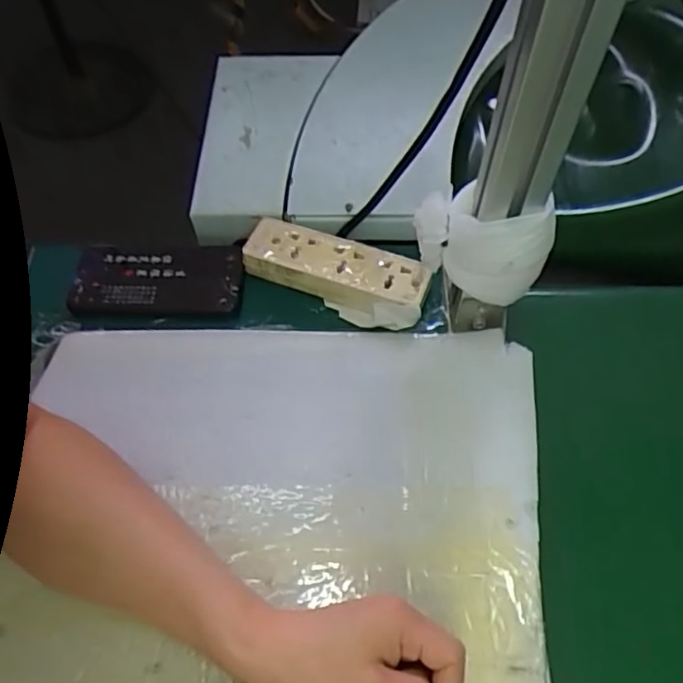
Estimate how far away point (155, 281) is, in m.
0.569
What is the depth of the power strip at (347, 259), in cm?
55.8
